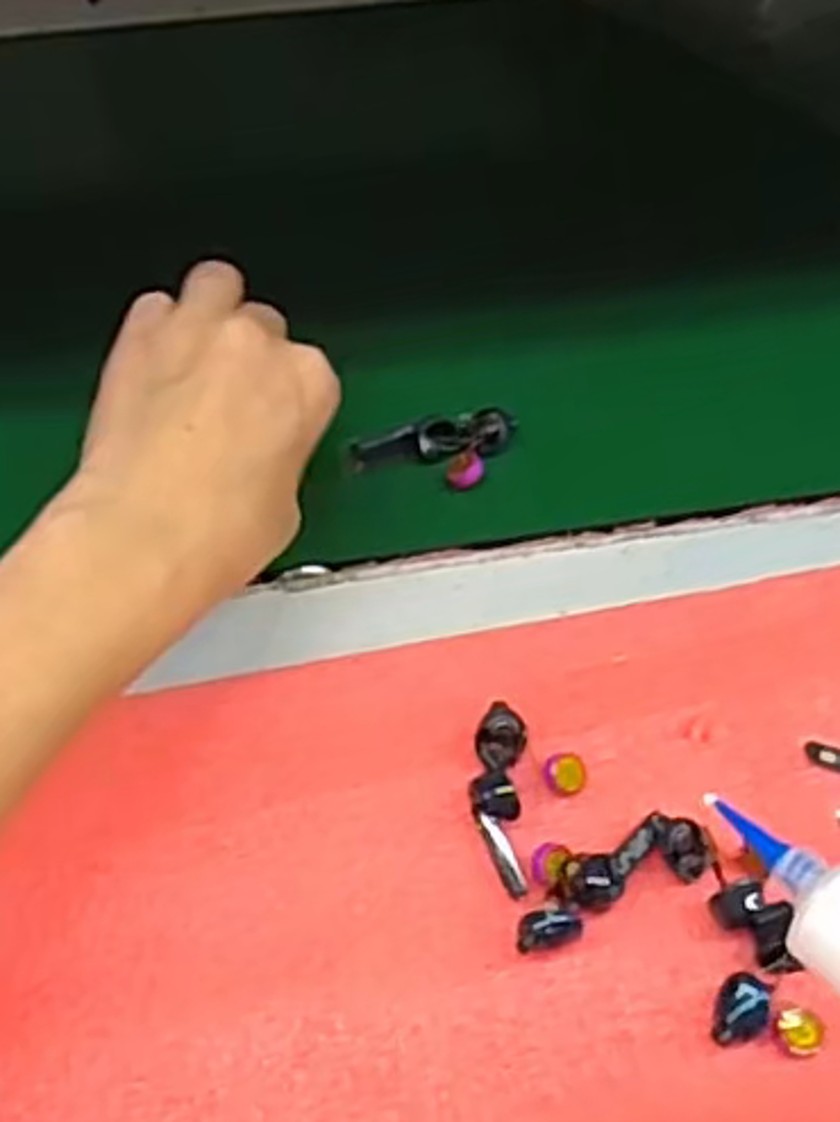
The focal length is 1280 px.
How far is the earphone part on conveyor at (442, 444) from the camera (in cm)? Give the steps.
Endpoints: (347, 459), (518, 428)
Real size ≈ 5.9 cm
Size in the image = √((518 - 347)² + (459 - 428)²) = 174 px
Distance from the camera = focal length · real size / size in the image = 1280 · 5.9 / 174 = 43.4 cm
